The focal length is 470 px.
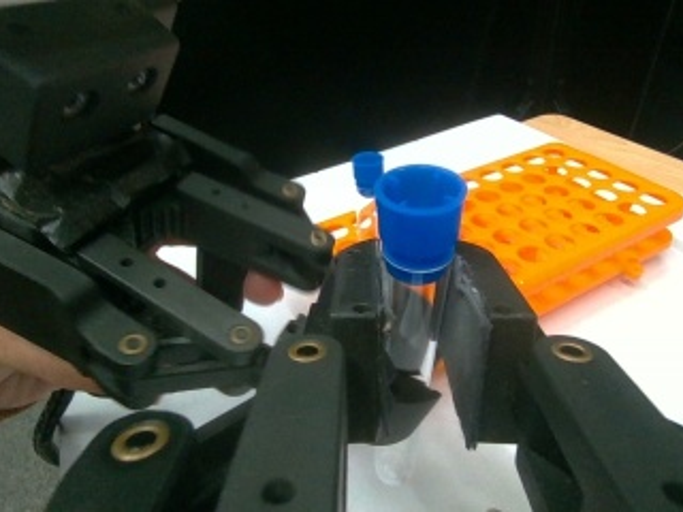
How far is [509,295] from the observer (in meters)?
0.08

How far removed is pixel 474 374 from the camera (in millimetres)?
76

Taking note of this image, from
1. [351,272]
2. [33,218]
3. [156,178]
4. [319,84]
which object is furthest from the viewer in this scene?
[319,84]

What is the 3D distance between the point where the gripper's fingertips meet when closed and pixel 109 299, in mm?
73

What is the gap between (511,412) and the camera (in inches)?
3.01

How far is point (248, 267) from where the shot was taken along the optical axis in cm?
15.3

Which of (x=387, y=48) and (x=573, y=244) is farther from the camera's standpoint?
(x=387, y=48)

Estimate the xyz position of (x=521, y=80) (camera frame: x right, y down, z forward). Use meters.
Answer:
(0.585, -0.570, 1.466)

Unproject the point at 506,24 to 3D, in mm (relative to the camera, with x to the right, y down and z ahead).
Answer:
(507, -710, 1387)

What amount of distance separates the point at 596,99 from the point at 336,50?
0.86m

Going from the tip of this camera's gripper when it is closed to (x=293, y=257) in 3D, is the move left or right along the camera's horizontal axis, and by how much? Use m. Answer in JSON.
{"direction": "left", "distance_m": 0.030}

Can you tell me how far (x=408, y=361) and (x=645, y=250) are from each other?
29.3 cm

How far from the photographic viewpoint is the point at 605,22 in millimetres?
1259

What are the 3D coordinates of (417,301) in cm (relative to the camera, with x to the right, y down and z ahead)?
(1.4, 0.8, 8.2)

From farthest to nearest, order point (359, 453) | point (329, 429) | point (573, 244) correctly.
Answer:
point (573, 244), point (359, 453), point (329, 429)

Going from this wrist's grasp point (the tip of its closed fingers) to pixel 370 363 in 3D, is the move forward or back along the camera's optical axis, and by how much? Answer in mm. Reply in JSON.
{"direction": "back", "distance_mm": 36}

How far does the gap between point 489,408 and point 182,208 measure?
0.11 metres

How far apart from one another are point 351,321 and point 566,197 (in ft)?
0.97

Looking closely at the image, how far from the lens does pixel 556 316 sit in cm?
29.5

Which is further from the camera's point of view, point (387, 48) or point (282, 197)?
point (387, 48)

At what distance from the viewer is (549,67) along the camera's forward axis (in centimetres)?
139.0

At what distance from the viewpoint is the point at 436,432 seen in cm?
24.2

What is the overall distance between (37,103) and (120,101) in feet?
0.09

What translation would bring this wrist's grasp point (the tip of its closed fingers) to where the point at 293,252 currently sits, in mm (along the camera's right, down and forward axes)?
(-30, -7, 32)

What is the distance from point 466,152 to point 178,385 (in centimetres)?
44.2

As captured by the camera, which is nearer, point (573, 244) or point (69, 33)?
point (69, 33)

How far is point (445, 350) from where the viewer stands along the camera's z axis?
9.1cm
